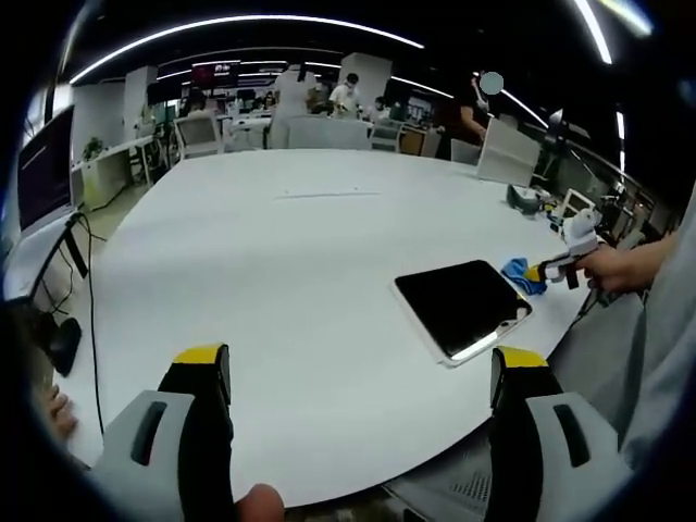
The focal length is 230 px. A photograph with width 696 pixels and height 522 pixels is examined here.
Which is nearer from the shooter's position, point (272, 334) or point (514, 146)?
point (272, 334)

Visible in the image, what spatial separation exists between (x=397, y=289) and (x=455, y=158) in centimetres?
152.8

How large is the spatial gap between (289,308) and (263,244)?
16.7 cm

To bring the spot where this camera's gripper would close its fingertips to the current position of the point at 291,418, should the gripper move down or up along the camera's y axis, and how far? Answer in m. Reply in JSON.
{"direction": "down", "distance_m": 0.106}

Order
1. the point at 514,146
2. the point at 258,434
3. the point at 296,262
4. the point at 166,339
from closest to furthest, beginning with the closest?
the point at 258,434, the point at 166,339, the point at 296,262, the point at 514,146

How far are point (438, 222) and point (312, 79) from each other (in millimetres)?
2177

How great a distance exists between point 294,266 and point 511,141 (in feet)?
4.575

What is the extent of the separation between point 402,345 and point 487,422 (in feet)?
0.496

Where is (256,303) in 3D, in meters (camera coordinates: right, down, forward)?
(-0.140, 0.060, 0.295)

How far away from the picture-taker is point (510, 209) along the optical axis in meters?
0.804

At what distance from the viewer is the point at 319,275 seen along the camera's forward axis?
35.7cm

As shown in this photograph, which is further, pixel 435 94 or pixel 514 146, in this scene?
pixel 435 94

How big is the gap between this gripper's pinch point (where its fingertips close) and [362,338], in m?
0.158

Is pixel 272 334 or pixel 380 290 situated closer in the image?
pixel 272 334

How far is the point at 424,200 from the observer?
0.681 metres

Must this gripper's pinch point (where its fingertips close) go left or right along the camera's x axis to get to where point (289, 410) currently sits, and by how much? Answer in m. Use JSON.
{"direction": "left", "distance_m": 0.065}

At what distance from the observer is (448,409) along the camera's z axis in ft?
0.663

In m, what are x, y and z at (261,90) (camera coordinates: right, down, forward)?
(-2.089, -3.704, 3.704)

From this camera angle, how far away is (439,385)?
0.227 metres

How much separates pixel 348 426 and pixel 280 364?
102mm

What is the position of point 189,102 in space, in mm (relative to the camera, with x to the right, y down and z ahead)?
(-1667, -1569, 1415)

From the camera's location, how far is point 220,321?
10.25 inches

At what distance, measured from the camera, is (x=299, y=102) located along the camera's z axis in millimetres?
1847

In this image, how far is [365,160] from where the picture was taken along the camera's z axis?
3.331 feet

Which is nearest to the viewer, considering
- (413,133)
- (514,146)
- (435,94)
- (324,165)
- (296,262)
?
(296,262)

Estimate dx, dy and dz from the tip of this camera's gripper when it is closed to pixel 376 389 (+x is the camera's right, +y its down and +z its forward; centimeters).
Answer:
(2.4, 9.0, 9.7)

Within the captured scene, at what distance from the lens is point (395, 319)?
305 mm
